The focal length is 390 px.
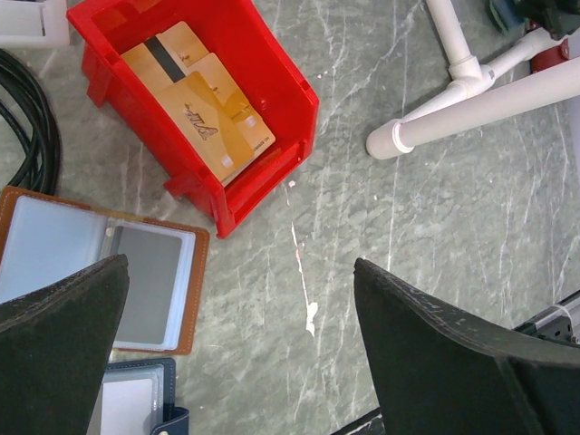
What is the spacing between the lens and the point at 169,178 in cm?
32.1

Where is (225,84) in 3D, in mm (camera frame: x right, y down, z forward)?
(-56, -115, 335)

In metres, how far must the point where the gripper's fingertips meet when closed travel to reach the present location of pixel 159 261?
0.177

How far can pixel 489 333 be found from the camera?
83mm

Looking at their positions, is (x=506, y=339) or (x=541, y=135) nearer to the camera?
(x=506, y=339)

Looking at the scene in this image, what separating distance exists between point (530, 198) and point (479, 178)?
5.04 inches

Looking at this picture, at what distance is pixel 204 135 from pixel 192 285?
12.5cm

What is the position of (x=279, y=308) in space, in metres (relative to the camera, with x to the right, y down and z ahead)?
(-0.011, 0.086, 0.372)

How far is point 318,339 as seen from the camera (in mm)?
394

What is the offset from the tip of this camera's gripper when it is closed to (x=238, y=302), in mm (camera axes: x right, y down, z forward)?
(-27, 58, 201)

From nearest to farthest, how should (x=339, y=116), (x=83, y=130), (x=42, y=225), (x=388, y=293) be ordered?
1. (x=388, y=293)
2. (x=42, y=225)
3. (x=83, y=130)
4. (x=339, y=116)

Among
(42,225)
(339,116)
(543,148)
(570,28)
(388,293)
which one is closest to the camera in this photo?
(388,293)

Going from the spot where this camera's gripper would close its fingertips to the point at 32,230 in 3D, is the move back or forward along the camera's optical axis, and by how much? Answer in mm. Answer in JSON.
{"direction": "forward", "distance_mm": 96}

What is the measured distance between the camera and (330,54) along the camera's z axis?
0.427m

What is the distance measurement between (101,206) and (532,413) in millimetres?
296

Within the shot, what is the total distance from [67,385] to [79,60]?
27.3 cm

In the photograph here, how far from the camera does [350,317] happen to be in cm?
41.8

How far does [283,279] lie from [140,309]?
137 millimetres

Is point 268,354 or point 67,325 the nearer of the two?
point 67,325

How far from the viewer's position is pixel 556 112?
68.8cm

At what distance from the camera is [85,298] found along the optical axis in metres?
0.108

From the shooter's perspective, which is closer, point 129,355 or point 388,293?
point 388,293

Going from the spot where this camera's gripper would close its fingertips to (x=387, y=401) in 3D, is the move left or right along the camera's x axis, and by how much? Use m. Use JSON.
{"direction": "right", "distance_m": 0.047}

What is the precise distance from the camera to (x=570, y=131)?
710 millimetres

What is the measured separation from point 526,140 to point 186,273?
0.573m

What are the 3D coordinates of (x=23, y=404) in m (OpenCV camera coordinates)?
(-0.057, 0.040, 0.078)

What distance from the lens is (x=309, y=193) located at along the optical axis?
399 millimetres
